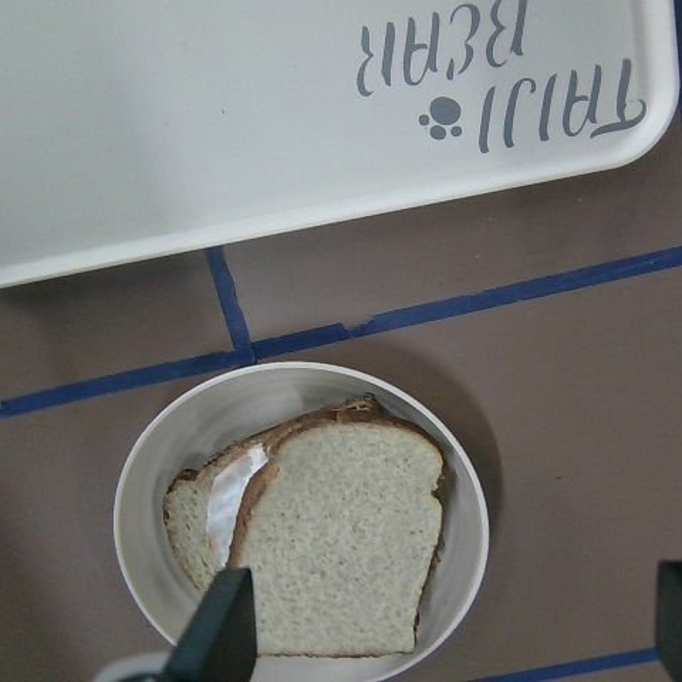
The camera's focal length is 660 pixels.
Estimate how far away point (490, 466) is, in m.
0.37
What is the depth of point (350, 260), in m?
0.34
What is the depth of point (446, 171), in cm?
32.4
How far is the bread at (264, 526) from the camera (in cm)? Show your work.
Physical span ≈ 15.0 cm
Edge pixels: (168, 526), (441, 526)
Apparent span = 441 − 168 = 273 px
Distance = focal length × physical span ÷ apparent span = 660 × 15.0 ÷ 273 = 36.3 cm
